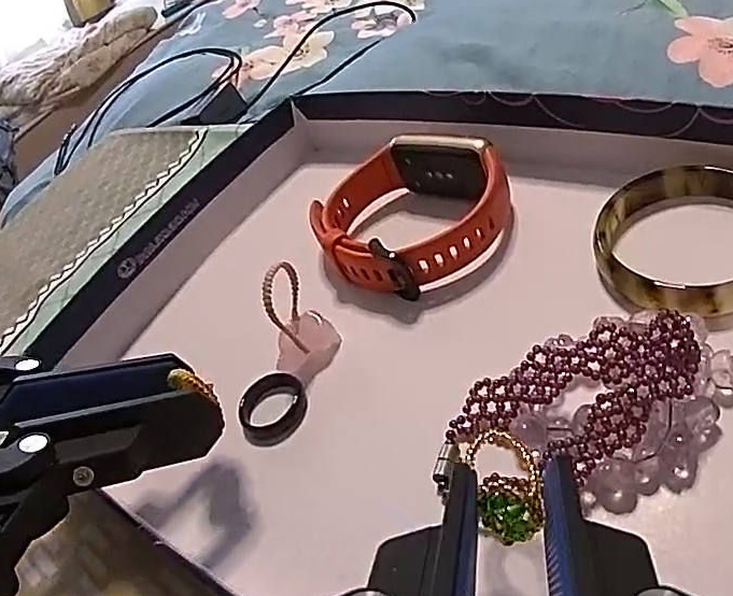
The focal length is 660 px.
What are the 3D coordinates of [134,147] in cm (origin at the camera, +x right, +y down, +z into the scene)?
(-16.9, -10.5, 44.4)

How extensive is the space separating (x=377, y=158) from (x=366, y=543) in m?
0.14

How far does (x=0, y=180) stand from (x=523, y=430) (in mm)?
2134

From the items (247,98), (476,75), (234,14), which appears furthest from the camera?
(234,14)

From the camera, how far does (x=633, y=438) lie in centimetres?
13.4

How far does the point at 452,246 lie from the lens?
20.4 centimetres

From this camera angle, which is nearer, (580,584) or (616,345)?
(580,584)

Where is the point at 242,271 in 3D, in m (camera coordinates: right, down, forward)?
(-0.050, -0.011, 0.264)

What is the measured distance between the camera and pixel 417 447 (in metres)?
0.17

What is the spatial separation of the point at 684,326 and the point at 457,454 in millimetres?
63

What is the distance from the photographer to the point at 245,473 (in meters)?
0.19

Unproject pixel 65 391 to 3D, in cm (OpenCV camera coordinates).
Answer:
(-8.4, 2.4, 16.7)

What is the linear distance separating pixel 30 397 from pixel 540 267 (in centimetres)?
15.6

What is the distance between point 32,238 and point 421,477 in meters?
0.35

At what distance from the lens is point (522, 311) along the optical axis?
19.0 centimetres

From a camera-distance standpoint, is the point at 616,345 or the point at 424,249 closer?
the point at 616,345

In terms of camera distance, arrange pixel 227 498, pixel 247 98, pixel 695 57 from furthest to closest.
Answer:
pixel 247 98
pixel 695 57
pixel 227 498

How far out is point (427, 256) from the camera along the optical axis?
0.20 meters

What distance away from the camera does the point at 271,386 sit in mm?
206

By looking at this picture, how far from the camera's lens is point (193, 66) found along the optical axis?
0.85 m

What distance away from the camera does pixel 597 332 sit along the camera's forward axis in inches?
5.89

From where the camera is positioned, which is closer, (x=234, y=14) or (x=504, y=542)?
(x=504, y=542)

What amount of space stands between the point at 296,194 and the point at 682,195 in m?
0.17
